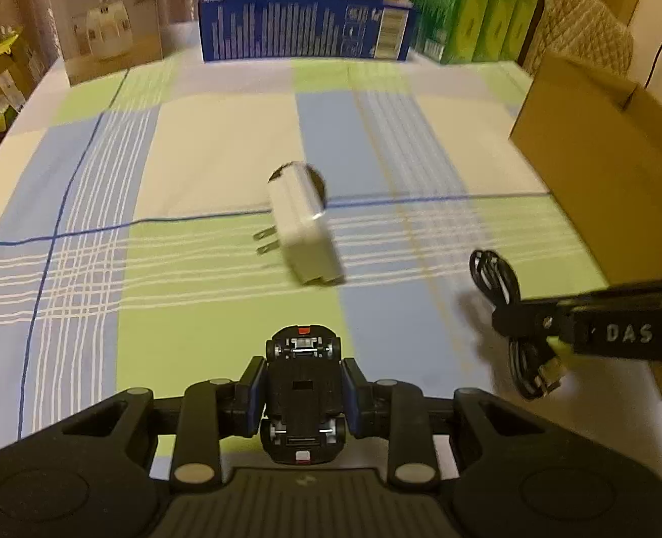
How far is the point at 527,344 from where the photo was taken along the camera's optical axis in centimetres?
19.0

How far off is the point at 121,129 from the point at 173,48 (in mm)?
206

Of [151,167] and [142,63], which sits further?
[142,63]

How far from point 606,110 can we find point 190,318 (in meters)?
0.381

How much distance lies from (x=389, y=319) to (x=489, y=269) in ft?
0.242

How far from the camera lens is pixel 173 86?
375mm

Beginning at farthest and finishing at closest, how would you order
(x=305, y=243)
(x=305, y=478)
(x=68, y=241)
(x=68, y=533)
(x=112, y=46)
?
(x=112, y=46) → (x=68, y=241) → (x=305, y=243) → (x=305, y=478) → (x=68, y=533)

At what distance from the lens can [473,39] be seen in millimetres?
484

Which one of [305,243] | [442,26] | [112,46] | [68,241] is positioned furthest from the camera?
[442,26]

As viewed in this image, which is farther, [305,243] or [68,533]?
[305,243]

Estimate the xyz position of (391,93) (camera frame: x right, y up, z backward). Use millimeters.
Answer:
(75, 210, -415)

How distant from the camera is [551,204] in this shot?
0.346 m

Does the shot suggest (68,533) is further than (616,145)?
No

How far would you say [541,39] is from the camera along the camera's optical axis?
1.905ft

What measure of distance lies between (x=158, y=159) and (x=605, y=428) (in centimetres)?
43.5

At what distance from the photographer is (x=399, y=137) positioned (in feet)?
1.194

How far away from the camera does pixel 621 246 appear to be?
0.269 m

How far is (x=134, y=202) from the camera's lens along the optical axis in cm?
27.4

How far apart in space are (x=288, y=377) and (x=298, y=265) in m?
0.104

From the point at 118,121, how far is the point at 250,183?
18.0 centimetres

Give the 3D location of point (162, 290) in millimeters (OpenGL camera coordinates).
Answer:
(-112, -14, -235)

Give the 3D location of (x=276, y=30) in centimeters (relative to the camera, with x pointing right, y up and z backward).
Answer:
(-6.4, 29.9, -40.2)

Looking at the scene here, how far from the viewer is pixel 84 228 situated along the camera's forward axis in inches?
9.95
